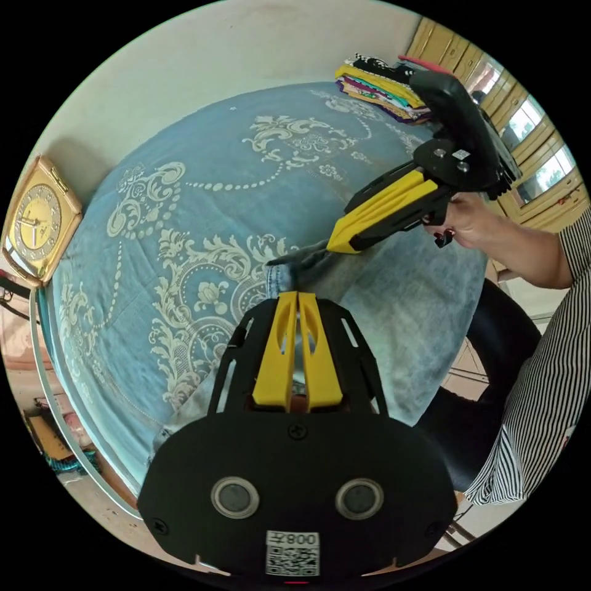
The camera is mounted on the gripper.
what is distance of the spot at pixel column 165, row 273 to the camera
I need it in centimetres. 32.6
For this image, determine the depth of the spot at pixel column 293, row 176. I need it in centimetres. 39.0
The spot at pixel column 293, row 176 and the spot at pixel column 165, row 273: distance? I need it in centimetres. 40.4
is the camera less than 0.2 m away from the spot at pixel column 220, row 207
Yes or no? no
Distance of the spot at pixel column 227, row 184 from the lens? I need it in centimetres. 37.0
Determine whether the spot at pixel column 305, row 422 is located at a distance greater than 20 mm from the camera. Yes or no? yes
